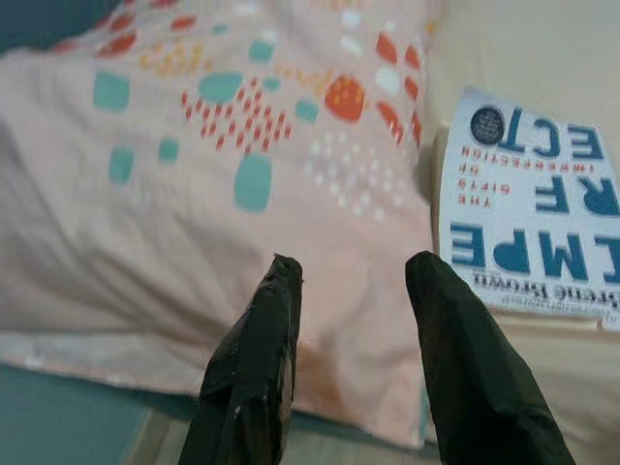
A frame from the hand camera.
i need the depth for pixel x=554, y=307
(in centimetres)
about 26.6 cm
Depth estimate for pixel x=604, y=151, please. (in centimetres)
about 33.6 cm
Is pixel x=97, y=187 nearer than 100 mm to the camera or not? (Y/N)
N
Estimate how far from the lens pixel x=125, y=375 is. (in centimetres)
about 32.7 cm
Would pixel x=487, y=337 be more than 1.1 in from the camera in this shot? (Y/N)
Y
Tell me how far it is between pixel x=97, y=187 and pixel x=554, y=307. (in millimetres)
about 308 mm
